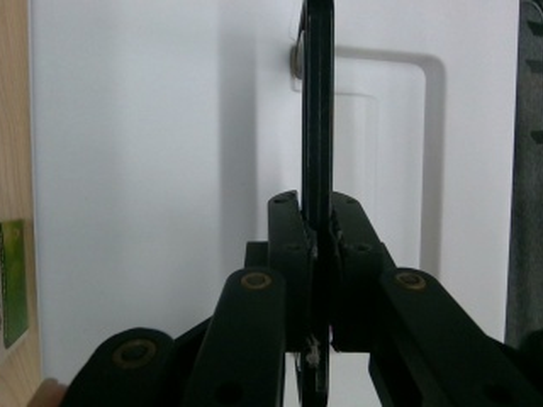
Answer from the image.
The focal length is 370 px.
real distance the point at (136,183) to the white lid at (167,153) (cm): 1.9
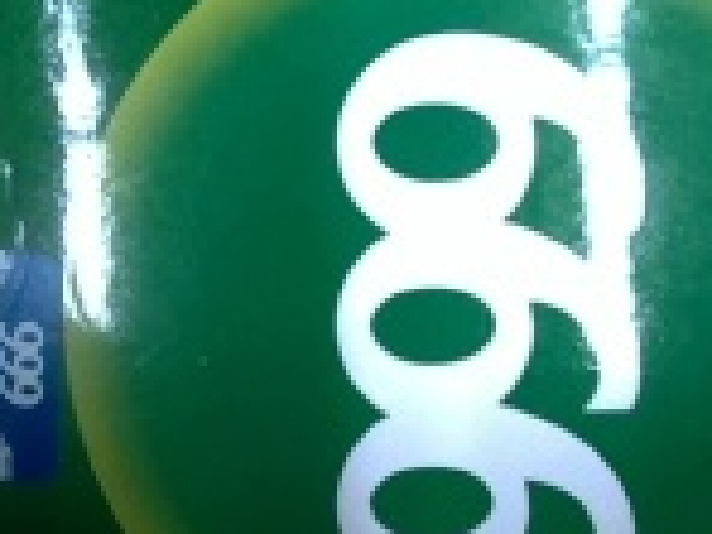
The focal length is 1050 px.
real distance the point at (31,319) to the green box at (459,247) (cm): 2.6
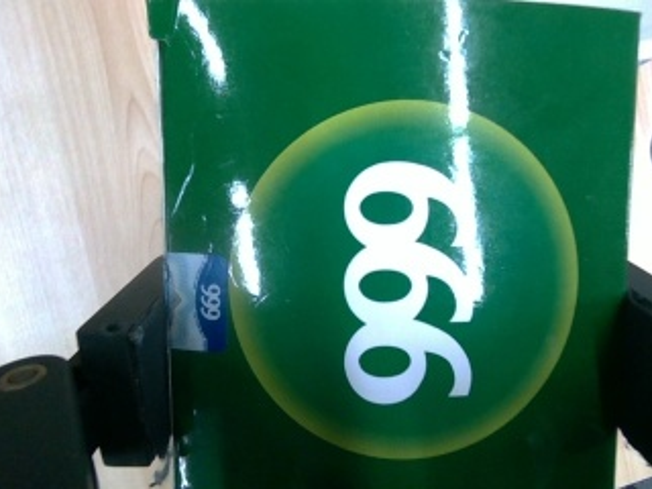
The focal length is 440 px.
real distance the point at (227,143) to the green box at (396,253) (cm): 2.8
